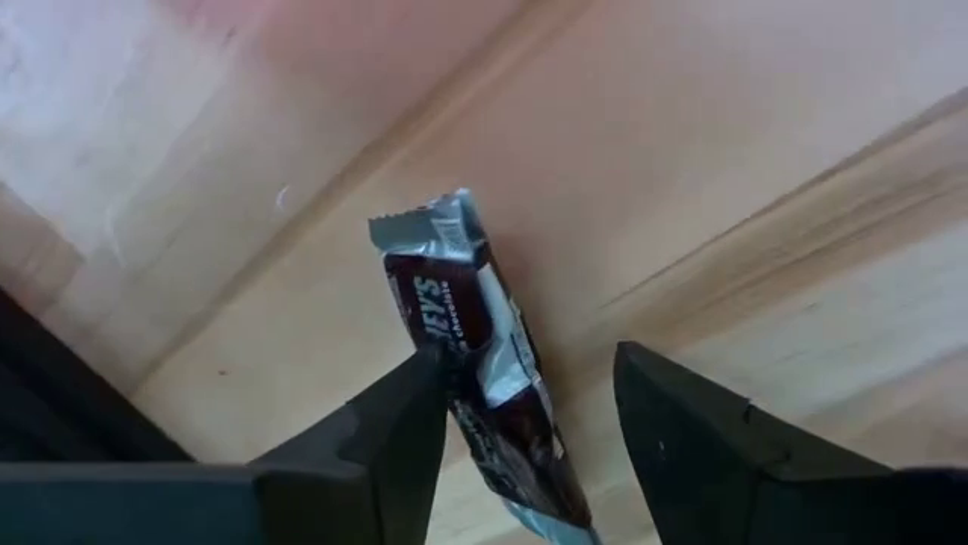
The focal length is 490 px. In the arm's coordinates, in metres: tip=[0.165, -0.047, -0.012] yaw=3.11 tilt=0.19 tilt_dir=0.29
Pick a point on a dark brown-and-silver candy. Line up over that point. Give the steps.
Dark brown-and-silver candy: pixel (484, 348)
Spot straight below the gripper: (533, 362)
Gap right in the image ≈ -0.008 m
Gap up in the image ≈ 0.011 m
Image right, in the arm's axes = (cos(yaw), sin(yaw)) = (cos(3.11), sin(3.11)) = (-1.000, 0.032)
Image up, in the arm's axes = (-sin(yaw), cos(yaw)) = (-0.032, -1.000)
Move = gap right × image right + gap up × image up = -0.008 × (-1.000, 0.032) + 0.011 × (-0.032, -1.000) = (0.008, -0.011) m
Goal = tip + move = (0.165, -0.047) + (0.008, -0.011) = (0.173, -0.058) m
Distance to move = √(0.008² + (-0.011)²) = 0.014 m
Lined up to begin with (within 0.02 m)? 0.014 < 0.02, so yes
